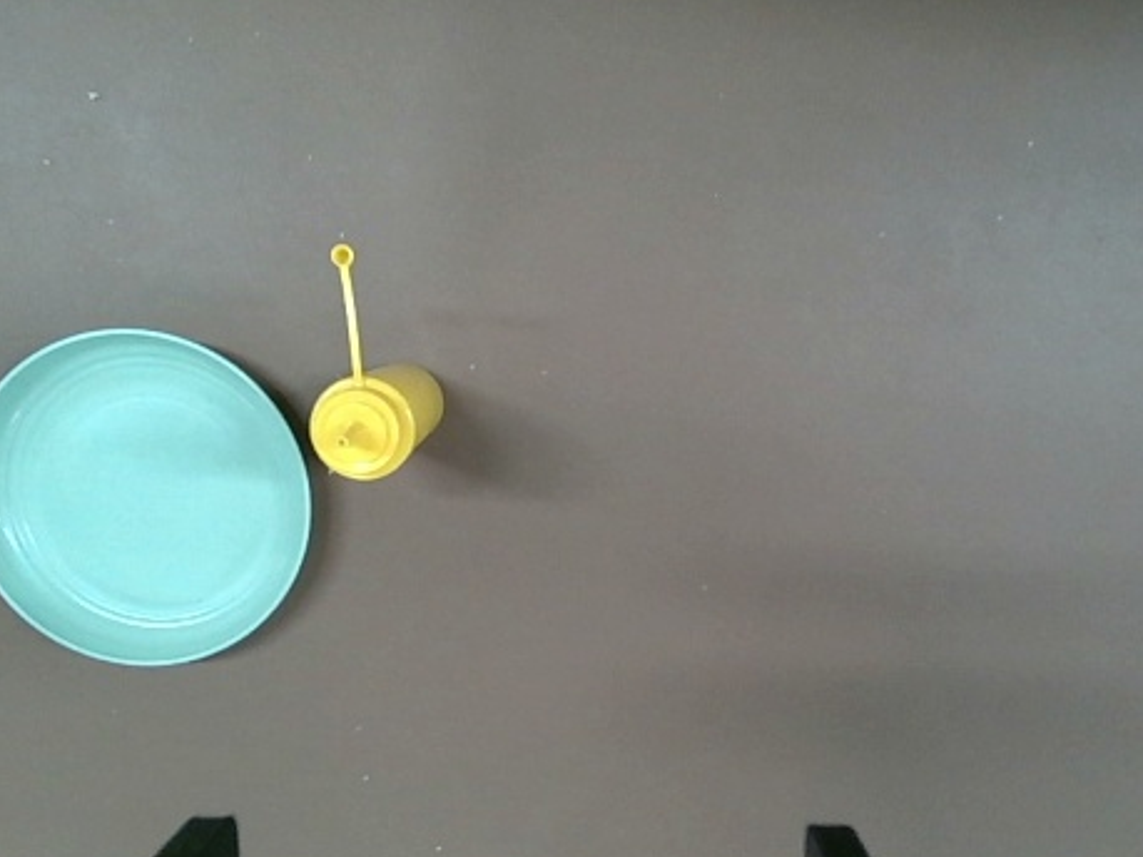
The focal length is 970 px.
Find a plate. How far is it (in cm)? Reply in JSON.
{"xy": [135, 489], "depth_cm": 57.3}
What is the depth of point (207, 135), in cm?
54.6
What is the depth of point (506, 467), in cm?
58.6
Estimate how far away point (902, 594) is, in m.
0.61
